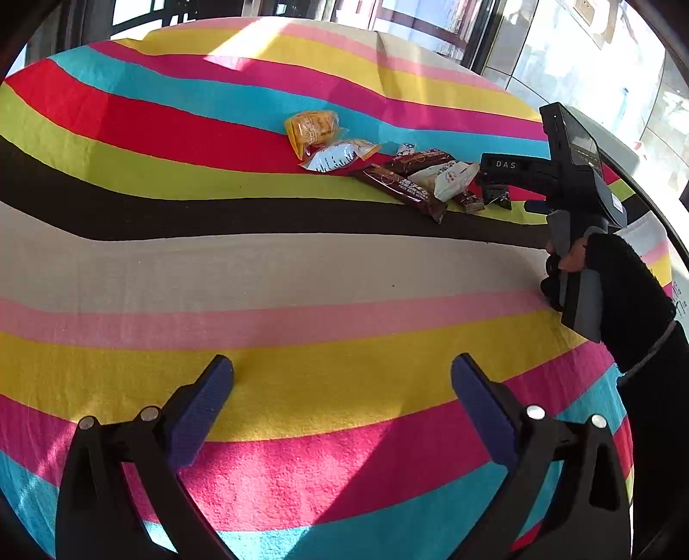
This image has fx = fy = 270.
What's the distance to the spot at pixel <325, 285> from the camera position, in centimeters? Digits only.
15.8
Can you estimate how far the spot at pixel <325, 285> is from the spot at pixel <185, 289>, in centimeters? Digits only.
8.4
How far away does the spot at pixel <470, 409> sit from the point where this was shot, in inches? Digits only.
3.4
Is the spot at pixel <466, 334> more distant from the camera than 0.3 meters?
No.
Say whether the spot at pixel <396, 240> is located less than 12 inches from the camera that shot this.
Yes.
